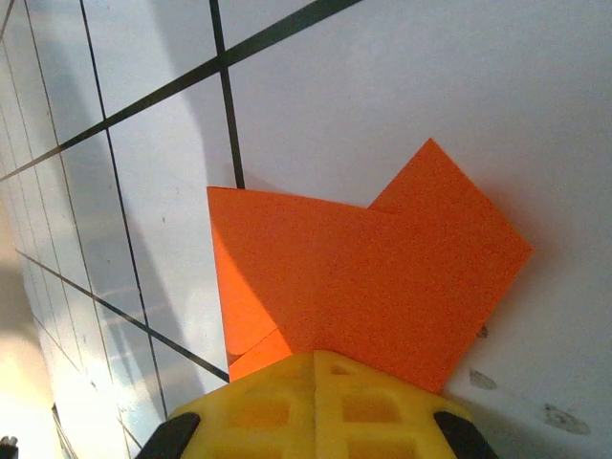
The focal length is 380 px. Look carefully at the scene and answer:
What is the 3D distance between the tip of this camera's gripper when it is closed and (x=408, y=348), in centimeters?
3.0

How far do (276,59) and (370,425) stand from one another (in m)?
0.07

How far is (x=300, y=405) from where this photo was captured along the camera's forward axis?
0.217 ft

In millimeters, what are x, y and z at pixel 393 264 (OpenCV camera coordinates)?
(16, 6, 71)

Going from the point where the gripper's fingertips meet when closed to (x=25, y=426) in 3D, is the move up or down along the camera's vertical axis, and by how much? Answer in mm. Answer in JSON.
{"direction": "down", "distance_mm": 295}

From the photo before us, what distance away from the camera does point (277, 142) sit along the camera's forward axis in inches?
3.50

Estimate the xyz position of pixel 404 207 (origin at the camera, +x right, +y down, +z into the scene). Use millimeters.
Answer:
(17, -5, 67)

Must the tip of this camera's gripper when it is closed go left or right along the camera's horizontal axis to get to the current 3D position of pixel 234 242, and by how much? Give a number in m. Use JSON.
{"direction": "left", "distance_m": 0.022}

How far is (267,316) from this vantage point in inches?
3.99

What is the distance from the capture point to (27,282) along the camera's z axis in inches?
20.79

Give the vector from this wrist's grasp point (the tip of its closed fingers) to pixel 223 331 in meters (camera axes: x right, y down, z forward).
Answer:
(-0.030, -0.001, 0.036)

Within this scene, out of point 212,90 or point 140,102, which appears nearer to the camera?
point 212,90

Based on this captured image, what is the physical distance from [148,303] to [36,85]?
18.3 centimetres

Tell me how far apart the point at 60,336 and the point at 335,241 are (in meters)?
0.44

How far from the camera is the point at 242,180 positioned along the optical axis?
0.336 ft

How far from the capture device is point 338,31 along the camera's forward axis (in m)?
0.07

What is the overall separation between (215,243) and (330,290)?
0.145 feet

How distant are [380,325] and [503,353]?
23 mm

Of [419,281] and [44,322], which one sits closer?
[419,281]

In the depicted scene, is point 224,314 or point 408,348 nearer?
point 408,348

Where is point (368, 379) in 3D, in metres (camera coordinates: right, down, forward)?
(0.012, 0.029, 0.074)

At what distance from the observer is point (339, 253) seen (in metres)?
0.08

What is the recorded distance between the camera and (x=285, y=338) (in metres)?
0.10

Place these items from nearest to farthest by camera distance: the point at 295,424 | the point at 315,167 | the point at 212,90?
the point at 295,424
the point at 315,167
the point at 212,90

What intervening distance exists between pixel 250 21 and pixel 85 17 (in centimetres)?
11.9

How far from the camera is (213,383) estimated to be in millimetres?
144

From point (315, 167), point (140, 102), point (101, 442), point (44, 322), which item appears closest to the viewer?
point (315, 167)
